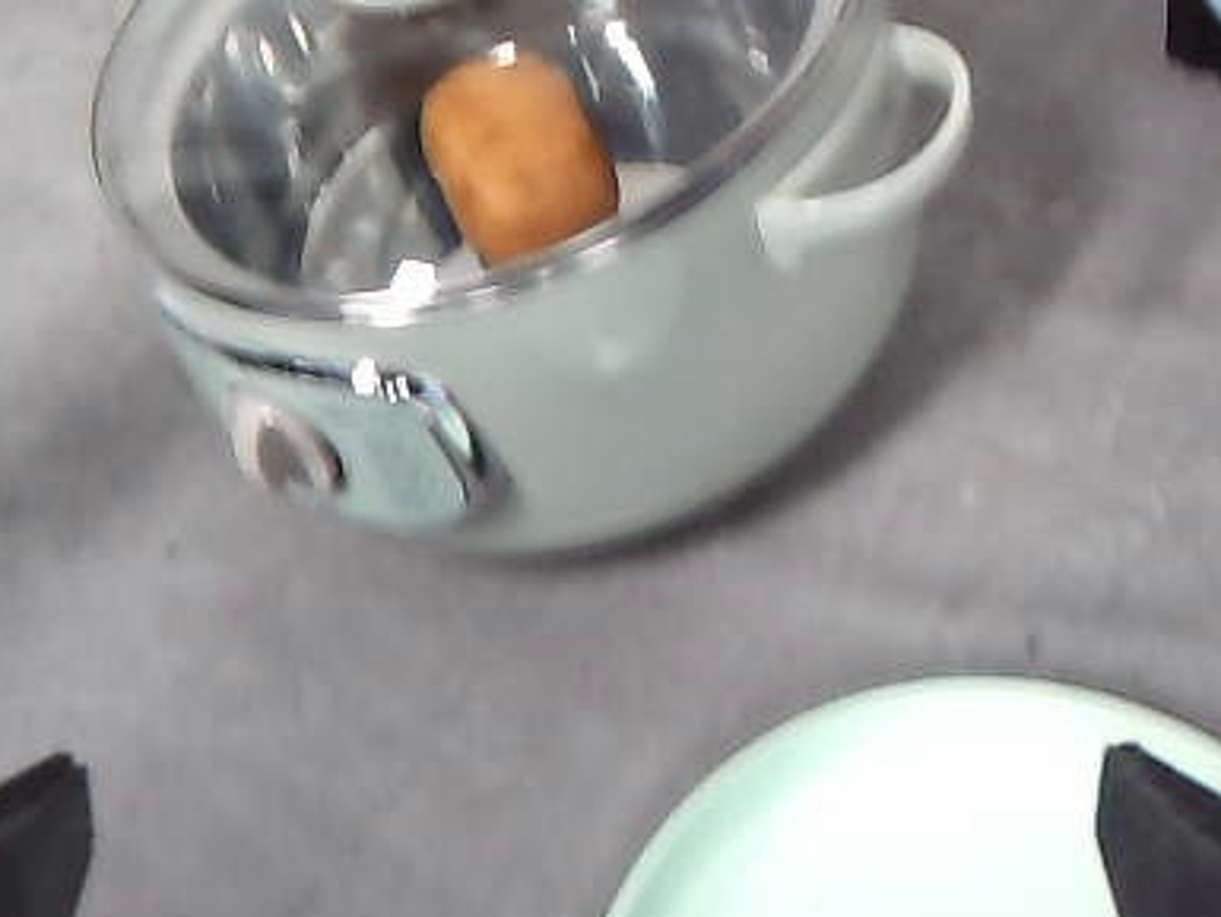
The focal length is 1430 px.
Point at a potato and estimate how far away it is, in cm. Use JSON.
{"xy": [509, 138], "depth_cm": 45.2}
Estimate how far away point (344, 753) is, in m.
0.450
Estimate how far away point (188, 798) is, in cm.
45.7
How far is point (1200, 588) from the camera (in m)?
0.405
